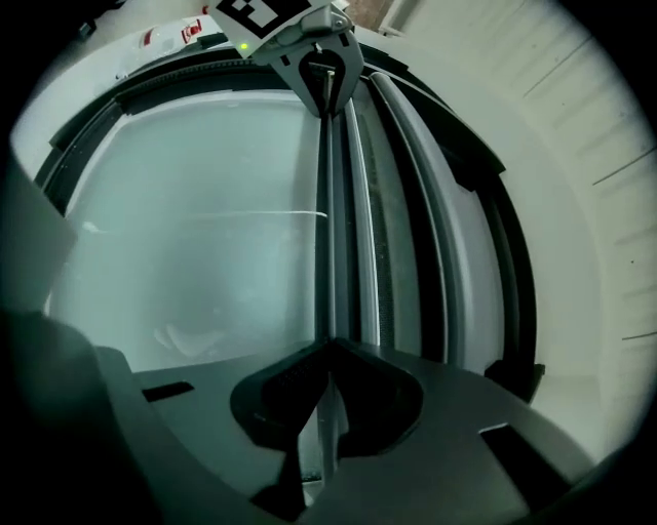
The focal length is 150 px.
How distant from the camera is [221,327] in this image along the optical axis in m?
0.130

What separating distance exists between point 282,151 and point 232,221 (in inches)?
4.94

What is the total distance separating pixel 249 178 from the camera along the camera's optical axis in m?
0.165

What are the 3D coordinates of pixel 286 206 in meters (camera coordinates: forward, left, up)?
(0.165, 0.049, 0.062)

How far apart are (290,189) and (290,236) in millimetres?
62

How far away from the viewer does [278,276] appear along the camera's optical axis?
149 millimetres

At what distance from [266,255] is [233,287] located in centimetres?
4.6

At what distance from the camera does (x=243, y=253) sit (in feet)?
0.483

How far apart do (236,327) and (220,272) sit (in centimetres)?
5.9

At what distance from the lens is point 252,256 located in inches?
5.83

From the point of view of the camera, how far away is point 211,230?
0.145m

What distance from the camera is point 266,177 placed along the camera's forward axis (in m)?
0.170

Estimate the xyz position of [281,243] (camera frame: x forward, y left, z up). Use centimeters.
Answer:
(15.6, 5.1, 1.9)

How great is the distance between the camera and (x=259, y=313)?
0.140 m
